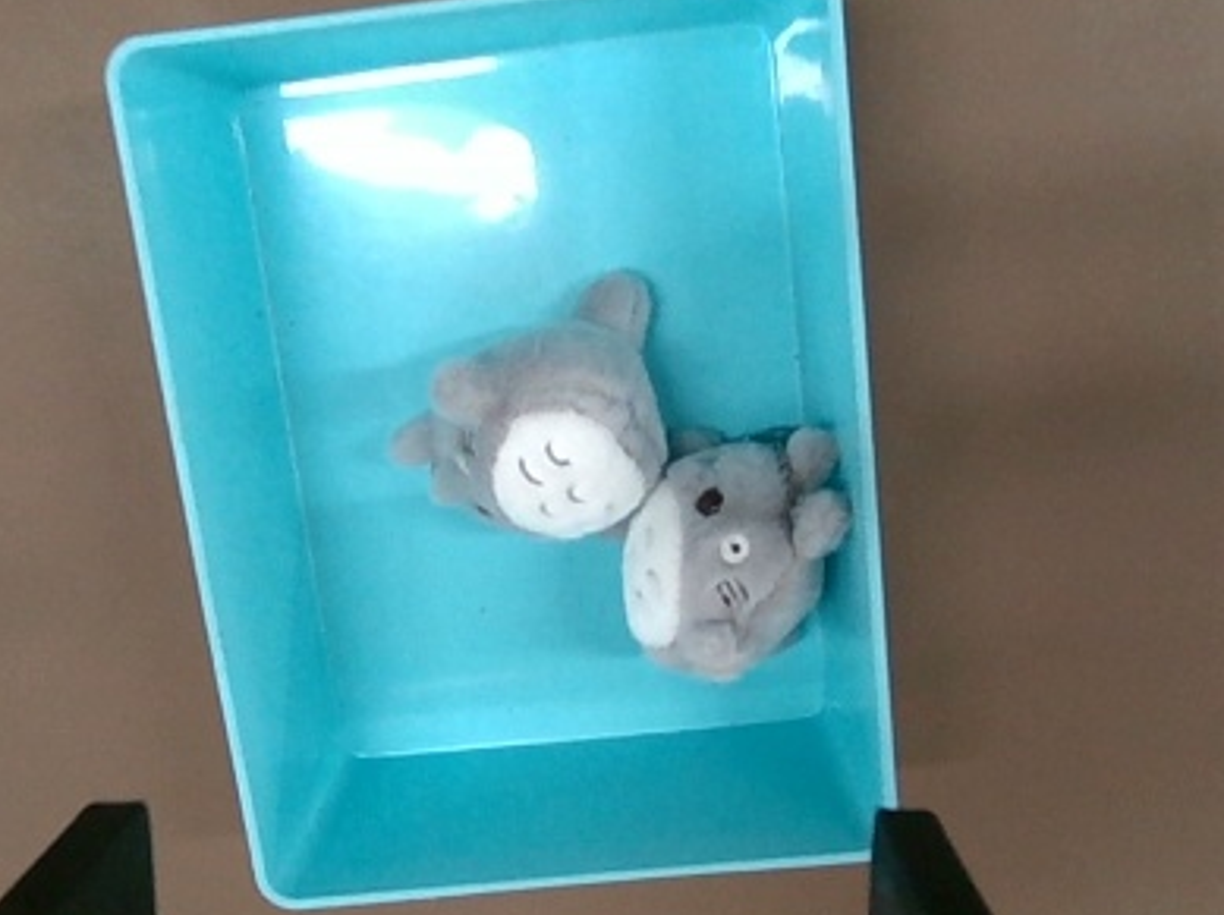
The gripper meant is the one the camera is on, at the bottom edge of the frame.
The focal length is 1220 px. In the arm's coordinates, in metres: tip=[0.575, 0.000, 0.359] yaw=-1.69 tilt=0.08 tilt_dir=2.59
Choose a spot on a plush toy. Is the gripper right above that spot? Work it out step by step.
Plush toy: pixel (539, 435)
Spot straight below the gripper: (589, 458)
Offset right in the picture ≈ -0.017 m
Offset up in the picture ≈ 0.010 m
Picture right, in the arm's axes = (cos(yaw), sin(yaw)) = (cos(-1.69), sin(-1.69)) = (-0.119, -0.993)
Picture up, in the arm's axes = (-sin(yaw), cos(yaw)) = (0.993, -0.119)
Move = offset right × picture right + offset up × picture up = -0.017 × (-0.119, -0.993) + 0.010 × (0.993, -0.119) = (0.012, 0.016) m
Goal = tip + move = (0.575, 0.000) + (0.012, 0.016) = (0.587, 0.016) m
Distance to move = √(0.012² + 0.016²) = 0.02000 m
Lined up (within 0.02 m)? 0.02000 ≥ 0.02, so no
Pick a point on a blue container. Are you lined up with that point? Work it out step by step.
Blue container: pixel (372, 193)
Spot straight below the gripper: (589, 458)
Offset right in the picture ≈ -0.089 m
Offset up in the picture ≈ 0.099 m
Picture right, in the arm's axes = (cos(yaw), sin(yaw)) = (cos(-1.69), sin(-1.69)) = (-0.119, -0.993)
Picture up, in the arm's axes = (-sin(yaw), cos(yaw)) = (0.993, -0.119)
Move = offset right × picture right + offset up × picture up = -0.089 × (-0.119, -0.993) + 0.099 × (0.993, -0.119) = (0.109, 0.077) m
Goal = tip + move = (0.575, 0.000) + (0.109, 0.077) = (0.684, 0.077) m
Distance to move = √(0.109² + 0.077²) = 0.133 m
Lined up (within 0.02 m)? 0.133 ≥ 0.02, so no
